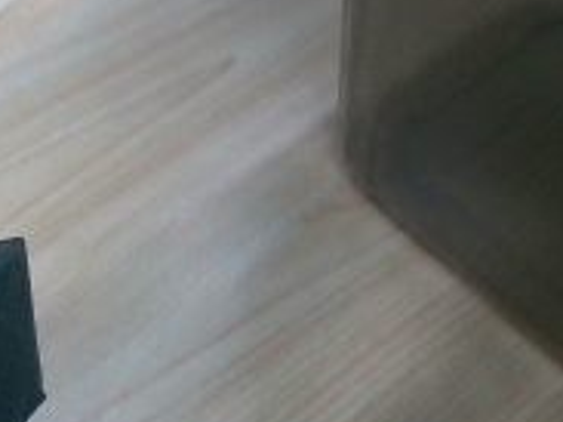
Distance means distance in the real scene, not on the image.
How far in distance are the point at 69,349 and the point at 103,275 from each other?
20mm

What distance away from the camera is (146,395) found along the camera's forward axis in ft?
0.479

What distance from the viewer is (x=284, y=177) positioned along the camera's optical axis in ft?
0.603

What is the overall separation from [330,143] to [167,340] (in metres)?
0.074

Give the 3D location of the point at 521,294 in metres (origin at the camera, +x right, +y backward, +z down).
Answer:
(0.058, -0.160, 0.020)

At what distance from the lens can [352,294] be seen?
0.539ft

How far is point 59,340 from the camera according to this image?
15.3 cm

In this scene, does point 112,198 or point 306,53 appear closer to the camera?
point 112,198

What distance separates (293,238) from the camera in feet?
0.566

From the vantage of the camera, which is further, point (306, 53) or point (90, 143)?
point (306, 53)

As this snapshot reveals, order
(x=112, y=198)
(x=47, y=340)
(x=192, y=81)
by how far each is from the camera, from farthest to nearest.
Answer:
(x=192, y=81) > (x=112, y=198) > (x=47, y=340)

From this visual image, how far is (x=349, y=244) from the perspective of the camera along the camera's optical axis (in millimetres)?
173

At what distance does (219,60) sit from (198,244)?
6.7 centimetres

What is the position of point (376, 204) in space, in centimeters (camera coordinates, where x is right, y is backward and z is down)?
(2.6, -18.1, -0.2)

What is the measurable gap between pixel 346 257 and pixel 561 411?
6.2 centimetres

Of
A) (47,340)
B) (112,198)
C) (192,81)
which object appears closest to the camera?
(47,340)

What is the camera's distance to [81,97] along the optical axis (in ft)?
0.644

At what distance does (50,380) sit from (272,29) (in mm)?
129

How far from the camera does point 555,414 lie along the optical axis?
0.490ft

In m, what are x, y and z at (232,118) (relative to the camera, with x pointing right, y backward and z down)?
(-0.014, -0.195, -0.026)

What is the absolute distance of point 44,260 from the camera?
0.164 m

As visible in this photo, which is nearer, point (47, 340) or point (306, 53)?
point (47, 340)

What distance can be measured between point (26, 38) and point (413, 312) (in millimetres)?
143
